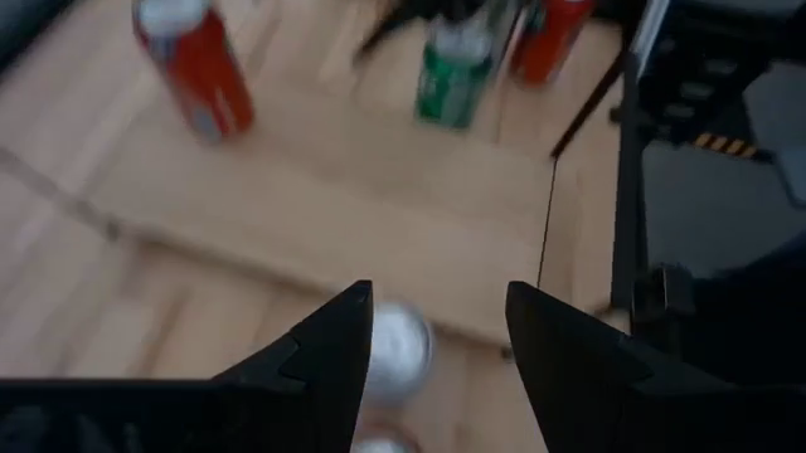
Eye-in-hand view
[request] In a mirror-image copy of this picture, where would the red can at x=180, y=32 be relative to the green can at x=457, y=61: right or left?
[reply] Right
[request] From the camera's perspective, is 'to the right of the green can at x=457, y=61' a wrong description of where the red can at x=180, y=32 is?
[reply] Yes
